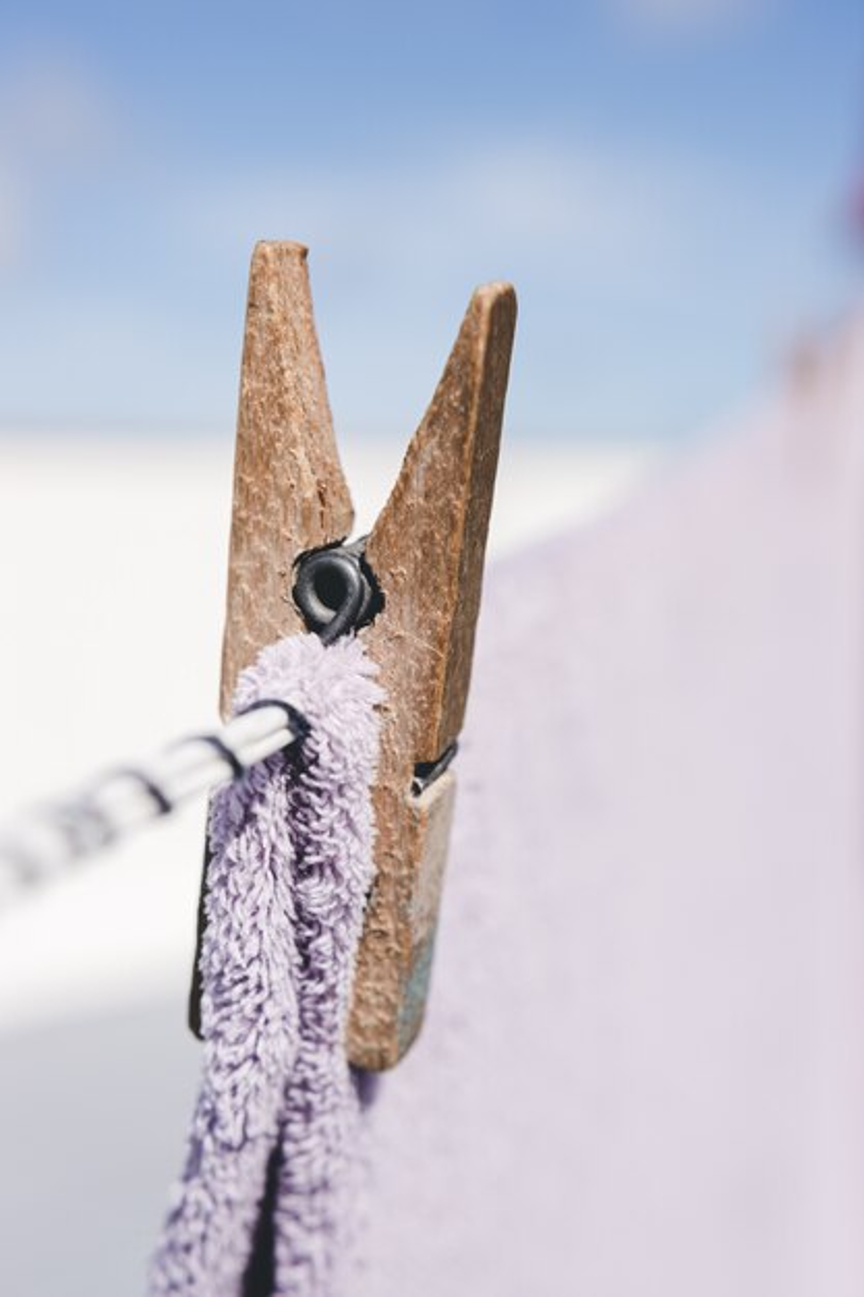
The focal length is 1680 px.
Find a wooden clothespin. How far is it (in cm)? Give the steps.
Location: (402, 579)
Edge pixels: (303, 249), (409, 1045)
Size in pixels = sqrt((409 - 303)**2 + (1045 - 249)**2) = 803 px
Actual size ~ 7.2 cm
Depth = focal length * actual size / size in pixels = 1680 * 7.2 / 803 = 15.1 cm
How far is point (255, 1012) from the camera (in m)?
0.151
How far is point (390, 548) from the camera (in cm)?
15.0
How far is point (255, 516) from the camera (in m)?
0.151
